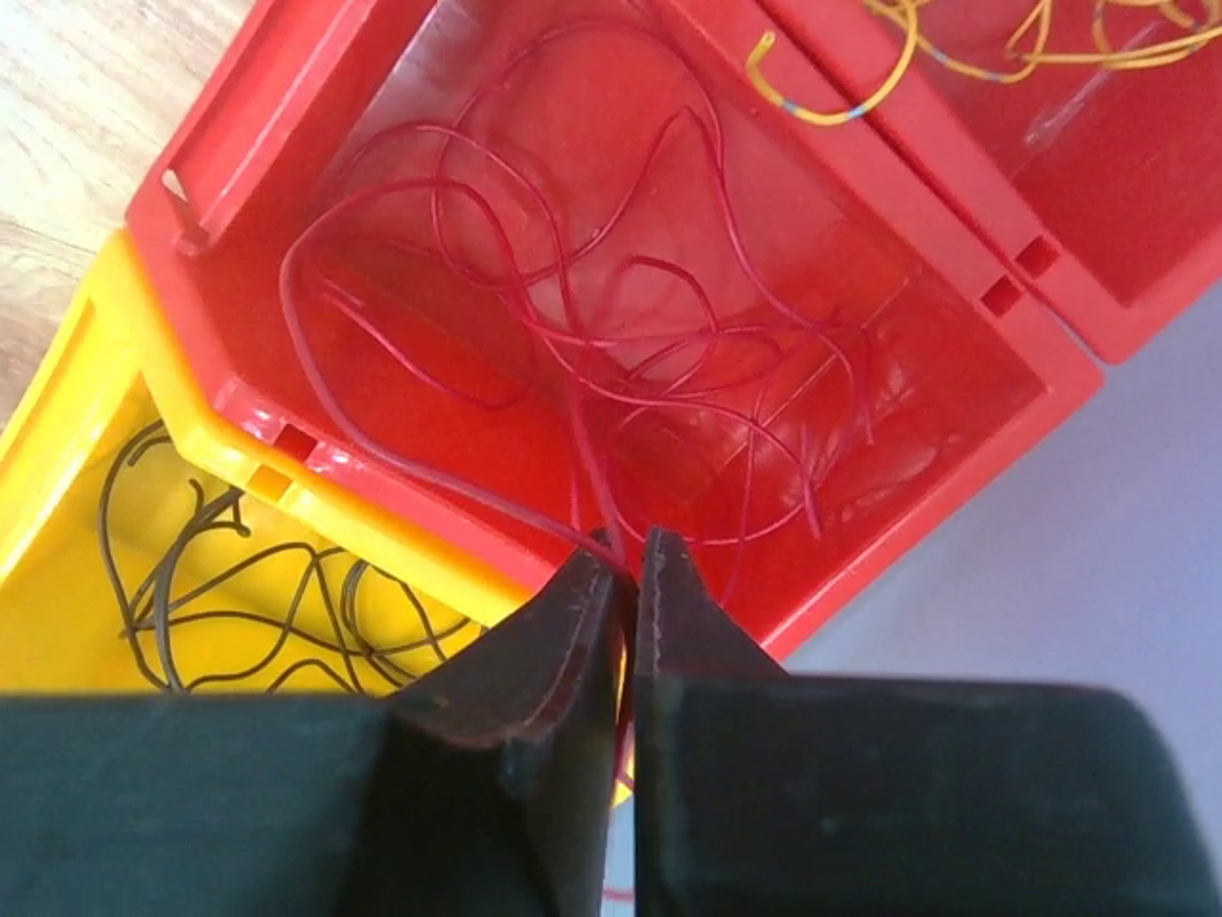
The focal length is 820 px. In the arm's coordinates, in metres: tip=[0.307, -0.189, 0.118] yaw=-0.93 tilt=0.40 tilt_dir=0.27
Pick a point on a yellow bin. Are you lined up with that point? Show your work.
Yellow bin: at (115, 434)
Where the gripper would land: (585, 344)
Gap right in the image ≈ -0.118 m
Gap up in the image ≈ -0.002 m
Image right, in the arm's axes = (cos(yaw), sin(yaw)) = (cos(-0.93), sin(-0.93)) = (0.598, -0.802)
Image up, in the arm's axes = (-sin(yaw), cos(yaw)) = (0.802, 0.598)
Move = gap right × image right + gap up × image up = -0.118 × (0.598, -0.802) + (-0.002) × (0.802, 0.598) = (-0.072, 0.093) m
Target = tip + move = (0.307, -0.189) + (-0.072, 0.093) = (0.235, -0.096) m
Length of the move = √((-0.072)² + 0.093²) = 0.118 m
Lined up (within 0.02 m)? 0.118 ≥ 0.02, so no
